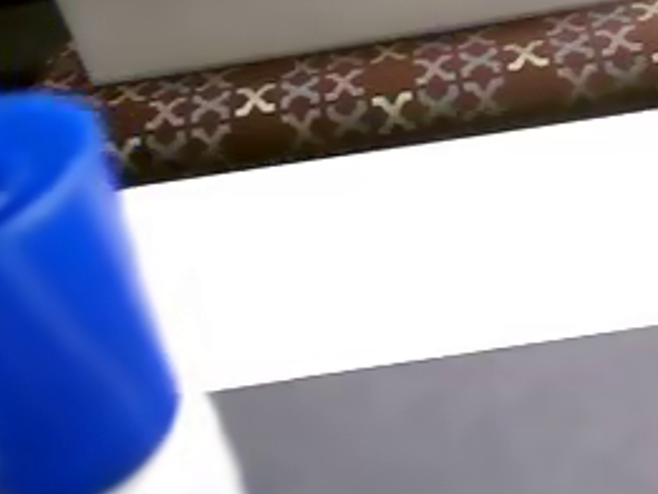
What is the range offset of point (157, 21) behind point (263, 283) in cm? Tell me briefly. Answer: The range offset of point (157, 21) beyond point (263, 283) is 37.9 cm.
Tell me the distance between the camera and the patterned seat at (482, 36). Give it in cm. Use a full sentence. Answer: The photo places the patterned seat at (482, 36) at a depth of 56.7 cm.
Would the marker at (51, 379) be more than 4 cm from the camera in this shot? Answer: yep
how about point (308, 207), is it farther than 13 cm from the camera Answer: yep
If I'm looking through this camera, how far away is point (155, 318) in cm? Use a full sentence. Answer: Seen from the camera, point (155, 318) lies at a depth of 6.4 cm.
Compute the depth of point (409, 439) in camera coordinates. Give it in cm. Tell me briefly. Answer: Along the camera's viewing axis, point (409, 439) is 17.4 cm out.
